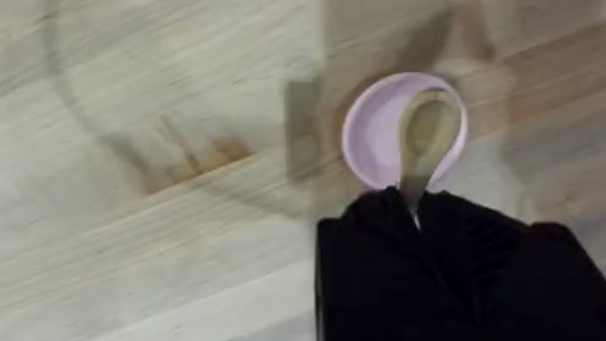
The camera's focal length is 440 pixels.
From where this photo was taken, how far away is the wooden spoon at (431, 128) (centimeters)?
Approx. 19.4 cm
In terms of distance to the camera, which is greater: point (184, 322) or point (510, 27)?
Point (184, 322)
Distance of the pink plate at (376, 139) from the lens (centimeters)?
Approx. 28.5 cm
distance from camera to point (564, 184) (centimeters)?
Approx. 31.7 cm
